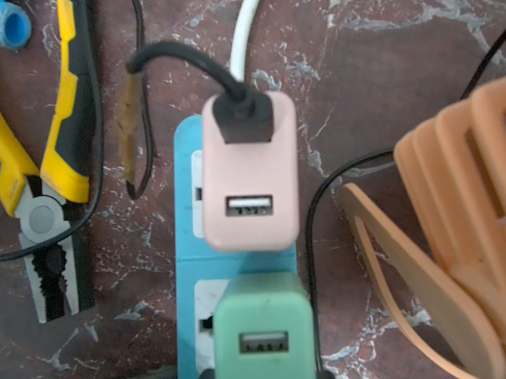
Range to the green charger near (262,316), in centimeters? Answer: approximately 8.1 cm
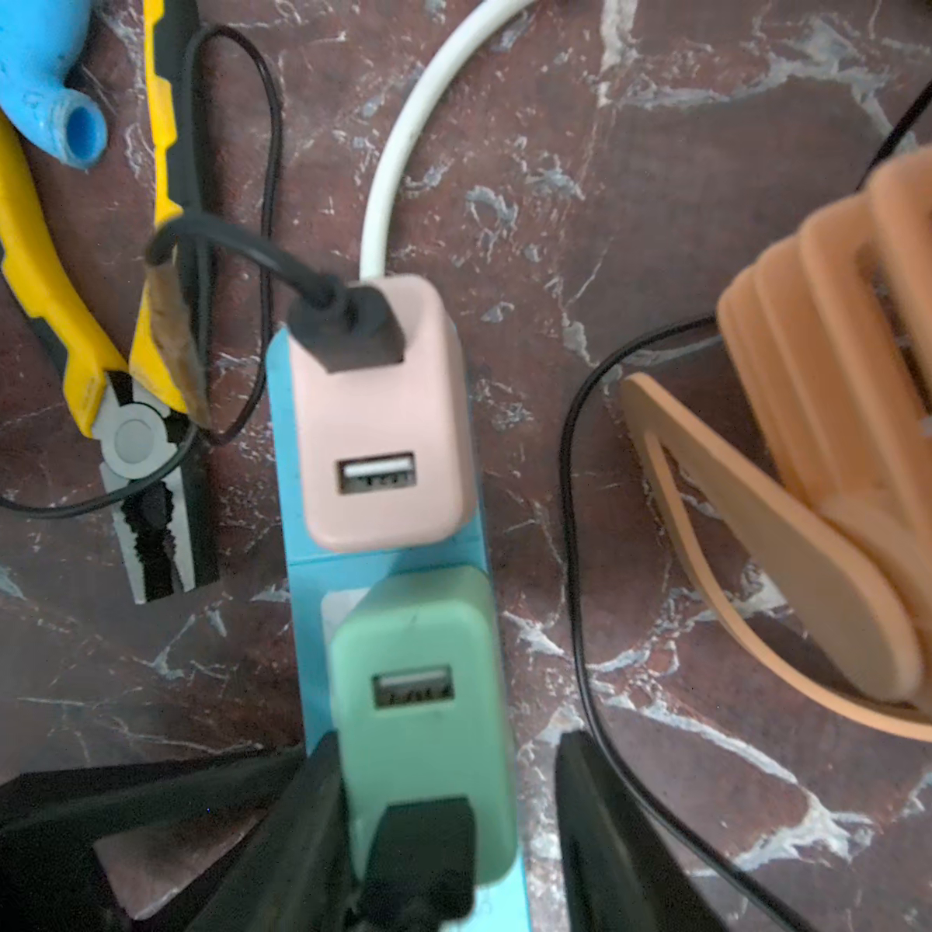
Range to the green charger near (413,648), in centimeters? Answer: approximately 8.4 cm
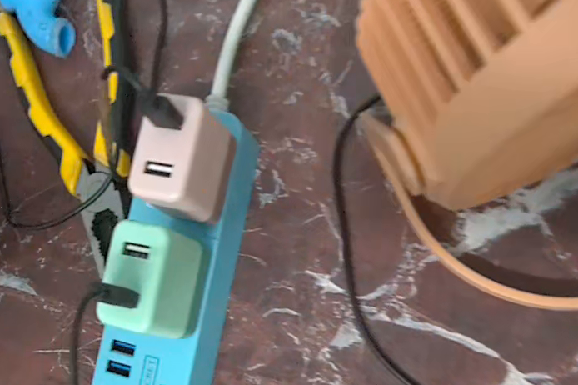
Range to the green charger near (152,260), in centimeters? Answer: approximately 21.7 cm
